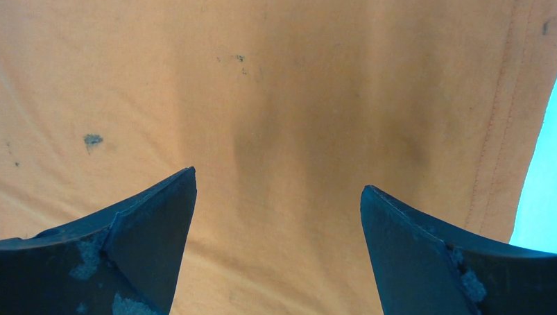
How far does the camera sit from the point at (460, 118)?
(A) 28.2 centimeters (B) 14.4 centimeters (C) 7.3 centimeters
B
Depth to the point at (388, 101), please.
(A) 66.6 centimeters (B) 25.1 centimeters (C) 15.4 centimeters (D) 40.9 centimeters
C
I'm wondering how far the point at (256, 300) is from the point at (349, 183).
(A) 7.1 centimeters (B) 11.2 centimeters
B
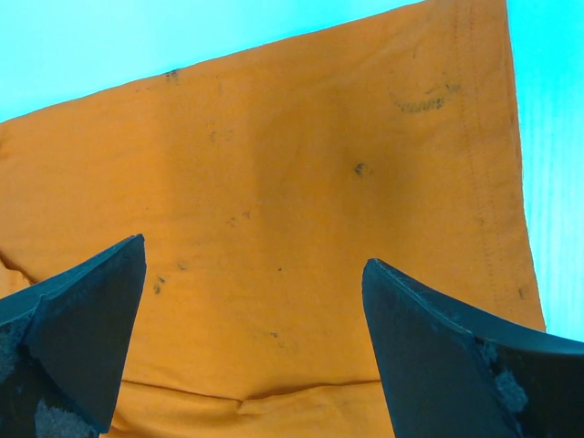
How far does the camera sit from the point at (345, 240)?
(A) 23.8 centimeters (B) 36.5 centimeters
A
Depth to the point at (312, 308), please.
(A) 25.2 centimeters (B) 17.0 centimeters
A
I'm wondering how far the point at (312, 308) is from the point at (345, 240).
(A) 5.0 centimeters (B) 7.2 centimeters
A
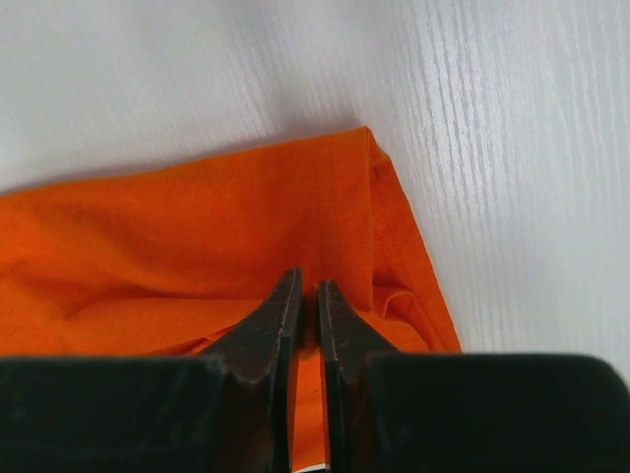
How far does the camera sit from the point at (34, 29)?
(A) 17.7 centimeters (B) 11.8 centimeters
A
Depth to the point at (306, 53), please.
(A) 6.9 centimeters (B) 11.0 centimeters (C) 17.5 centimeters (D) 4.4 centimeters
C
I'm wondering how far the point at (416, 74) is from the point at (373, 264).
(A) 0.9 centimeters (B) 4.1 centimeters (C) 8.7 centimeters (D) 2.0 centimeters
C
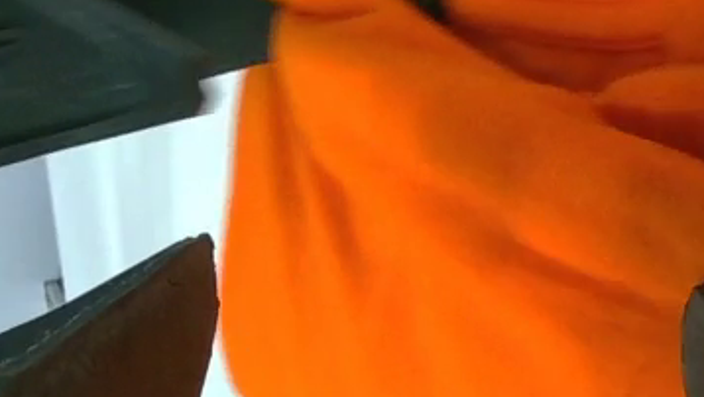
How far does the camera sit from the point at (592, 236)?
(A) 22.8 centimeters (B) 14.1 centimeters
B
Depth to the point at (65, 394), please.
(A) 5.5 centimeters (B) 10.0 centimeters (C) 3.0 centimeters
B
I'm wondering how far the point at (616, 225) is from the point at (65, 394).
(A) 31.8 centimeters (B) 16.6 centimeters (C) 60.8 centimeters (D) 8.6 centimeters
D
